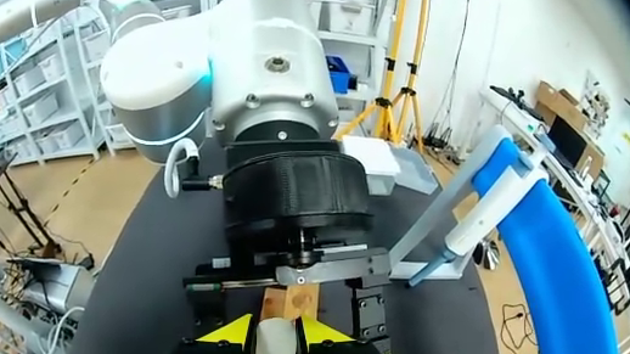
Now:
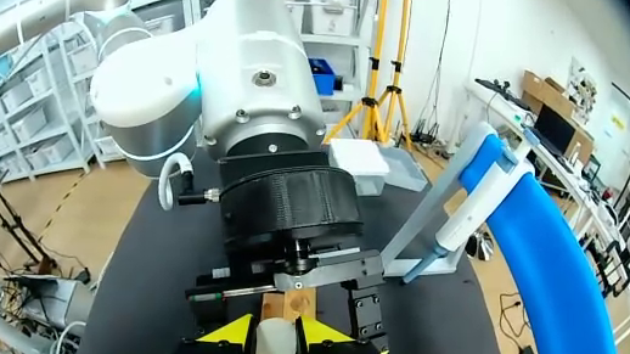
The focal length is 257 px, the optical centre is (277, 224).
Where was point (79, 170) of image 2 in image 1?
[89, 157]
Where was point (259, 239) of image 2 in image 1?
[262, 225]
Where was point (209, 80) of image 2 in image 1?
[221, 65]
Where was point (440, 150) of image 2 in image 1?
[452, 155]
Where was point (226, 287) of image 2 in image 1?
[226, 278]
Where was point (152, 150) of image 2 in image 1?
[160, 135]
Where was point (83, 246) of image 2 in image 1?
[87, 232]
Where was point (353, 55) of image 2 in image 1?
[369, 55]
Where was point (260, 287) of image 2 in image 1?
[261, 280]
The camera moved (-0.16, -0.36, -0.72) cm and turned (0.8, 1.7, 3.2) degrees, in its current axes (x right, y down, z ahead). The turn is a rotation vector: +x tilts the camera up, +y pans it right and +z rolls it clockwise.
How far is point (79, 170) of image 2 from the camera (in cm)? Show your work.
Same point in image 1: (89, 157)
Lens distortion: too large to triangulate
Estimated depth: about 206.8 cm
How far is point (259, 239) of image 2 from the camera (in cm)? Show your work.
Same point in image 1: (262, 225)
Lens distortion: small
Corrected for the turn = (262, 225) rotated by (-0.8, -1.7, -3.2) degrees = (255, 230)
Shift in y = 230 - 239 = -9 px, too small to triangulate
Estimated depth: about 9.7 cm
